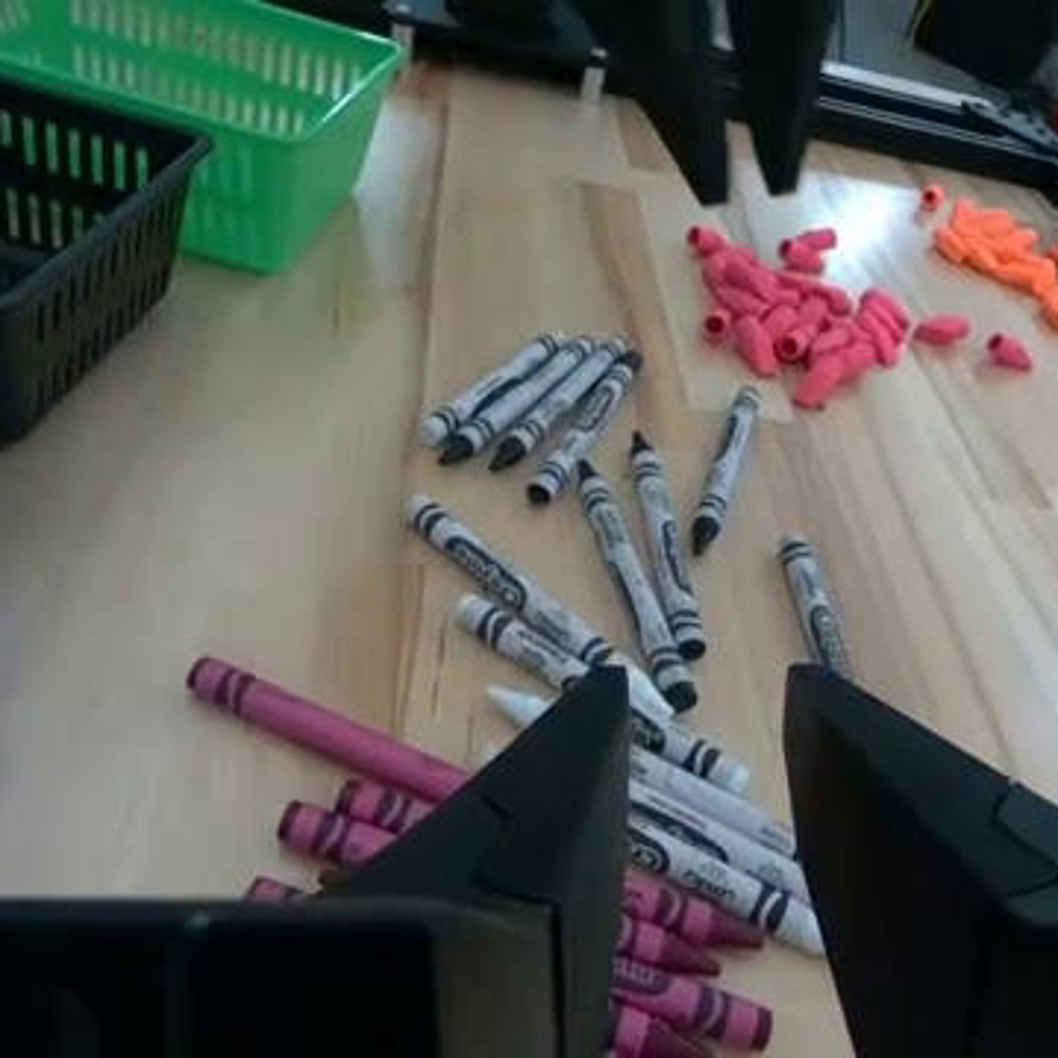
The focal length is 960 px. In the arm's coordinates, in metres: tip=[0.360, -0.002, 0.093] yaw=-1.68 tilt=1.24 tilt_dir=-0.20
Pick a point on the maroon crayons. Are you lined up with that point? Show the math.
Maroon crayons: pixel (695, 1006)
Spot straight below the gripper: (545, 1050)
Error right in the image ~ 0.027 m
Error up in the image ~ 0.008 m
Image right, in the arm's axes = (cos(yaw), sin(yaw)) = (cos(-1.68), sin(-1.68)) = (-0.109, -0.994)
Image up, in the arm's axes = (-sin(yaw), cos(yaw)) = (0.994, -0.109)
Move = error right * image right + error up * image up = 0.027 * (-0.109, -0.994) + 0.008 * (0.994, -0.109) = (0.005, -0.028) m
Target = tip + move = (0.360, -0.002) + (0.005, -0.028) = (0.365, -0.030) m
Distance to move = sqrt(0.005**2 + (-0.028)**2) = 0.028 m
Lined up (within 0.02 m)? 0.028 >= 0.02, so no
